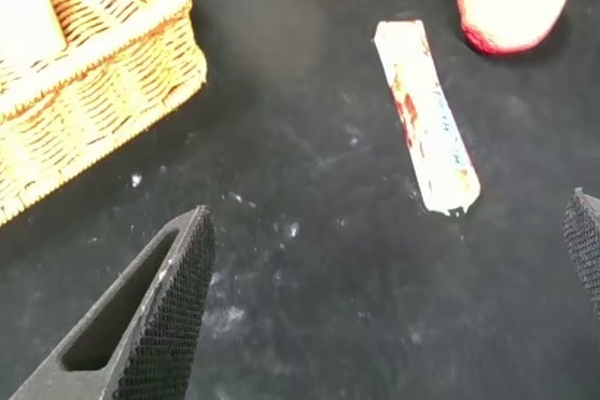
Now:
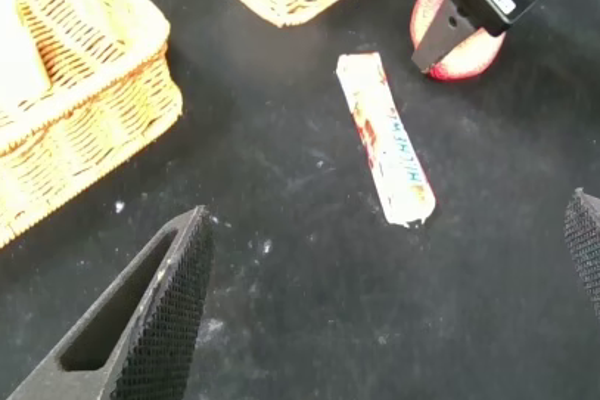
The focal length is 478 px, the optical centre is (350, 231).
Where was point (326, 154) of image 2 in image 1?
[361, 130]
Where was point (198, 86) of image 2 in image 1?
[224, 51]
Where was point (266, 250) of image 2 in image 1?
[292, 233]
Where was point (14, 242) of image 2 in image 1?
[22, 215]
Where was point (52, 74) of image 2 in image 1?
[68, 33]
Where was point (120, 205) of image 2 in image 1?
[136, 179]
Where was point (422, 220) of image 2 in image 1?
[464, 208]
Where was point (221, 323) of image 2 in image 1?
[242, 312]
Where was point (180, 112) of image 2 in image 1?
[204, 80]
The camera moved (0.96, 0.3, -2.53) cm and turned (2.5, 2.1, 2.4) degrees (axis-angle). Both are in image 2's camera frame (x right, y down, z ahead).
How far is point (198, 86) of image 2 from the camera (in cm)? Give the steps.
Match in image 1: (224, 51)
Lens distortion: small
With the camera's turn undone = (224, 51) rotated by (-2.5, -2.1, -2.4) degrees = (200, 78)
Parallax in y = 78 - 86 = -8 px, too small to triangulate
Estimated depth ≈ 32.9 cm
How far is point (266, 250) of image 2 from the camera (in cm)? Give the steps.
Match in image 1: (292, 233)
Lens distortion: small
With the camera's turn undone = (292, 233) rotated by (-2.5, -2.1, -2.4) degrees = (275, 257)
Parallax in x = 275 - 266 = 9 px, too small to triangulate
Estimated depth ≈ 28.6 cm
